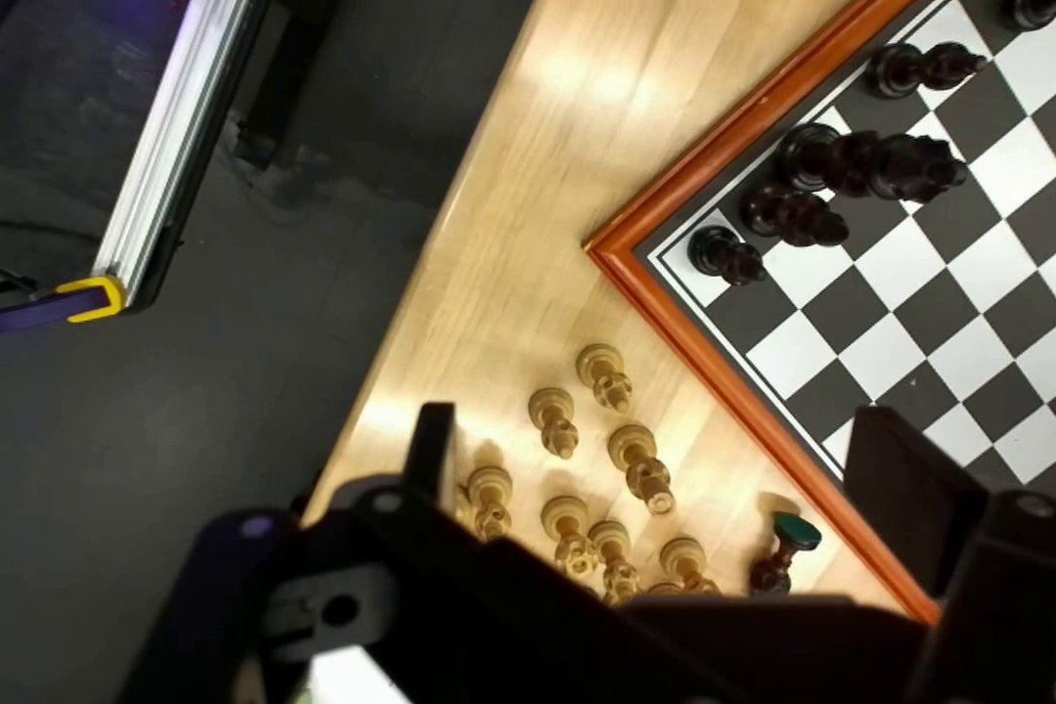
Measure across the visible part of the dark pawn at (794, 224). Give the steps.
Physical size ≈ 2.5 cm
Edges: (788, 244), (804, 192)
Size in pixels = √((804 - 788)² + (244 - 192)²) = 54 px
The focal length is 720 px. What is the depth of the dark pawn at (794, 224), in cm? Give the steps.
Distance from the camera = focal length · physical size / size in pixels = 720 · 2.5 / 54 = 33.3 cm
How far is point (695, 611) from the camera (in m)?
0.094
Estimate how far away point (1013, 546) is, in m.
0.099
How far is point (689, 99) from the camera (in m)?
0.398
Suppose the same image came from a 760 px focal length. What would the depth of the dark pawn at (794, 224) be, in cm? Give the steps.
Distance from the camera = focal length · physical size / size in pixels = 760 · 2.5 / 54 = 35.2 cm
